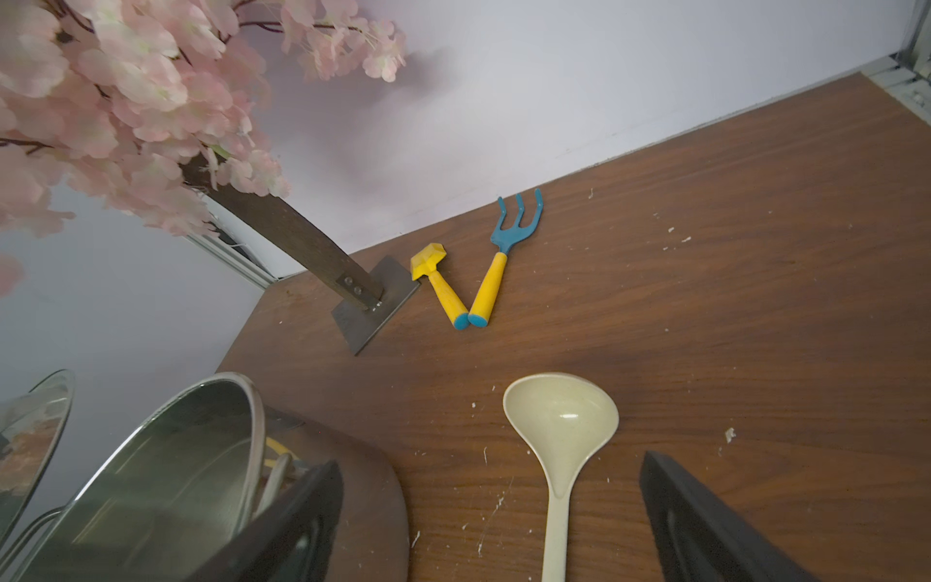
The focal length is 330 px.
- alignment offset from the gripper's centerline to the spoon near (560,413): 7 cm right, 13 cm down
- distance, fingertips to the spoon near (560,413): 21 cm
